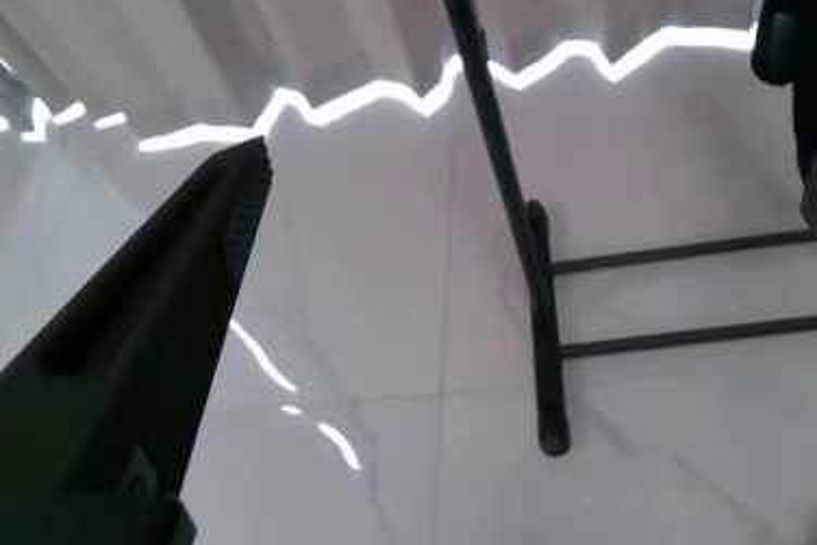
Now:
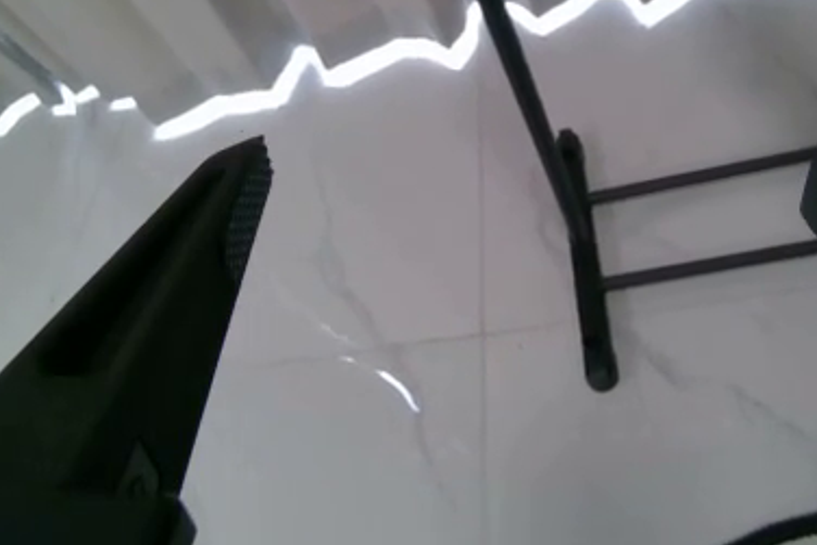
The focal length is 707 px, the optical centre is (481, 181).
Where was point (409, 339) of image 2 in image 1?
[368, 393]
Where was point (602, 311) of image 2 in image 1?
[558, 378]
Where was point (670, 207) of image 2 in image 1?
[628, 281]
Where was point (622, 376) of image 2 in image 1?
[574, 443]
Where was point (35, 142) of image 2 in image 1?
[0, 165]
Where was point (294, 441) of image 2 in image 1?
[244, 490]
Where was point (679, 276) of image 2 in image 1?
[632, 349]
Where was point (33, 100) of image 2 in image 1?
[2, 124]
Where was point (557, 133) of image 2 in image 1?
[525, 199]
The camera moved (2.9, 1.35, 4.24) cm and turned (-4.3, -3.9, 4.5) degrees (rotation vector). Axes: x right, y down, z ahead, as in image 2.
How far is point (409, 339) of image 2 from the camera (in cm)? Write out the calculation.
In image 1: (368, 393)
Lens distortion: small
Corrected for the turn = (368, 393) rotated by (4.3, 3.9, -4.5) degrees = (433, 341)
Shift in x = 433 - 409 = 24 px
Pixels from centre = 433 - 481 = -48 px
Depth = (focal length * move right - pixels from centre * move ahead) / shift = (707 * 2.9 - (-48) * 4.24) / 24 = (2050.3 - (-203.52)) / 24 = 2253.82 / 24 = 93.9 cm
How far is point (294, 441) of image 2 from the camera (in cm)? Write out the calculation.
In image 1: (244, 490)
Lens distortion: small
Corrected for the turn = (244, 490) rotated by (4.3, 3.9, -4.5) degrees = (324, 438)
Shift in x = 324 - 294 = 30 px
Pixels from centre = 324 - 481 = -157 px
Depth = (focal length * move right - pixels from centre * move ahead) / shift = (707 * 2.9 - (-157) * 4.24) / 30 = (2050.3 - (-665.68)) / 30 = 2715.98 / 30 = 90.5 cm
